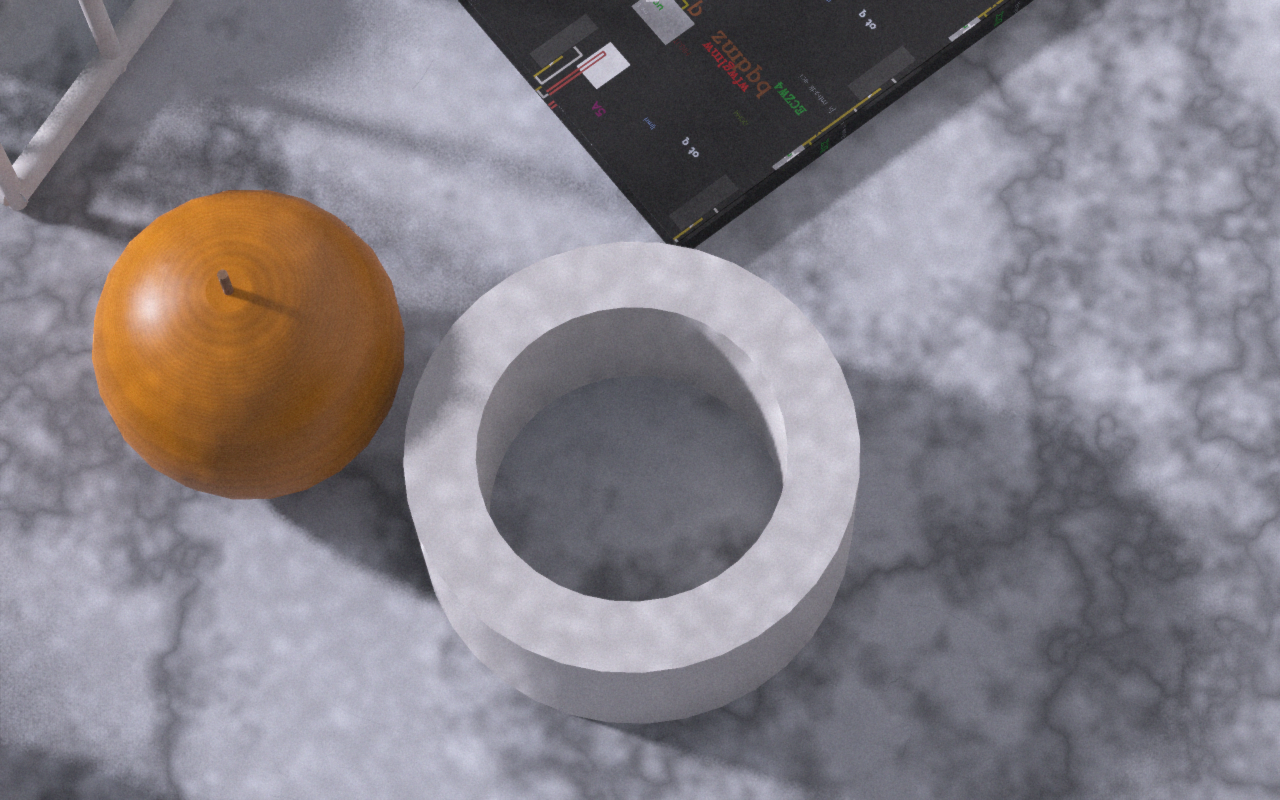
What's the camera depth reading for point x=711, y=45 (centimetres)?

86.0 centimeters

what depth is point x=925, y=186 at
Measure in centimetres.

85.5 centimeters

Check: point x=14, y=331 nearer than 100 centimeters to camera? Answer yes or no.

yes

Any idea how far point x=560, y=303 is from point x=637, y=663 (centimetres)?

9.4 centimeters

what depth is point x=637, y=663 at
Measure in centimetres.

76.1 centimeters

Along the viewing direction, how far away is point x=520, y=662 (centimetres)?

77.9 centimeters

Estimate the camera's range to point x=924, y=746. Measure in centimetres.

80.2 centimeters

